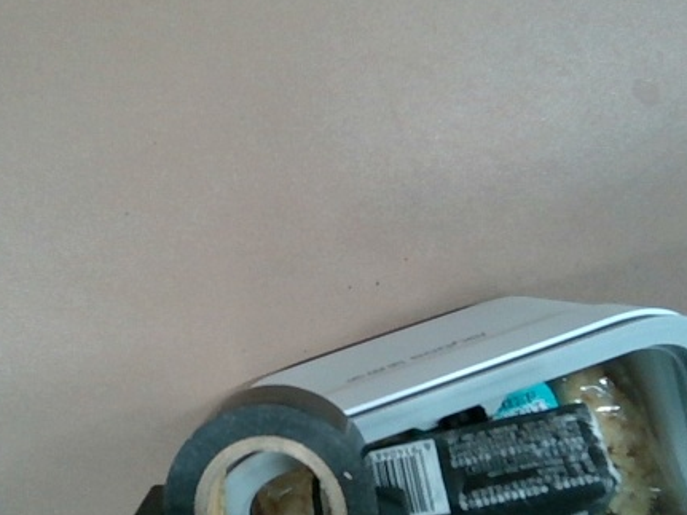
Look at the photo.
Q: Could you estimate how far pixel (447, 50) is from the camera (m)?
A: 0.283 m
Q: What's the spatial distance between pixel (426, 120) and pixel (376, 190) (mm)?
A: 38 mm
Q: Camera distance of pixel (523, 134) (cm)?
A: 28.7 cm
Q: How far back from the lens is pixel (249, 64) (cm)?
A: 27.2 cm
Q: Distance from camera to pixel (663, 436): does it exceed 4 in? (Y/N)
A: Y
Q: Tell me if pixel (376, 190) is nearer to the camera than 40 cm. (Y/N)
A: Y
